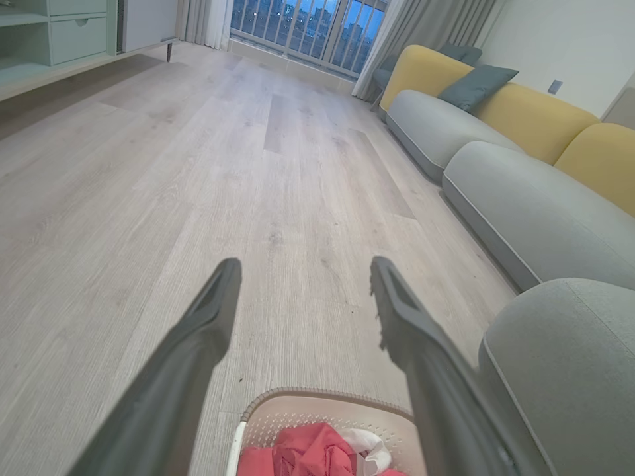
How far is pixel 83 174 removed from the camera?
966mm

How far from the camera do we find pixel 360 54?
3868mm

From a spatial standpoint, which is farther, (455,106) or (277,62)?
(277,62)

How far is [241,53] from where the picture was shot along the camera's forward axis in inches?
136.85

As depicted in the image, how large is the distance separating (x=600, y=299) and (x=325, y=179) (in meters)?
1.14

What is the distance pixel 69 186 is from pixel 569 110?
2534 mm

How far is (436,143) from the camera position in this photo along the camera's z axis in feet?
6.56

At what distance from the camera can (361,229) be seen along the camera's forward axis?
1.27 meters

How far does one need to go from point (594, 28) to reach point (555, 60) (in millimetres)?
313

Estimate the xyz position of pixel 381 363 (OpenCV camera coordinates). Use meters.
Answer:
(0.150, 0.298, 0.775)

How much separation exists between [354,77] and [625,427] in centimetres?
420.5

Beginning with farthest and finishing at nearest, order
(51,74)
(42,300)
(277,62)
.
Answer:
1. (277,62)
2. (51,74)
3. (42,300)

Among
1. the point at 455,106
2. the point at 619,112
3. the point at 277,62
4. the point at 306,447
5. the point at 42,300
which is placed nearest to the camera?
the point at 306,447

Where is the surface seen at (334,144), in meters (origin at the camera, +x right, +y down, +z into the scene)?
(0.104, -0.599, 2.047)

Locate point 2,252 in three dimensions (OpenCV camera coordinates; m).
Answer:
(-0.680, 0.033, 0.667)

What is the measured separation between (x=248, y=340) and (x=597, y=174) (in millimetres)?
1959

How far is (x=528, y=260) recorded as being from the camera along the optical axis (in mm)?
1204

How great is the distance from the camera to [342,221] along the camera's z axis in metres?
1.27

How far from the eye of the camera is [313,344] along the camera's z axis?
2.479 feet

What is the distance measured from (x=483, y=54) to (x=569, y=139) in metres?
2.05

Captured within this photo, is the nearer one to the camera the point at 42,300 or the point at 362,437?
the point at 362,437

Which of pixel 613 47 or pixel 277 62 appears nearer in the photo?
pixel 613 47

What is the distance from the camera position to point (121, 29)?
1410 mm
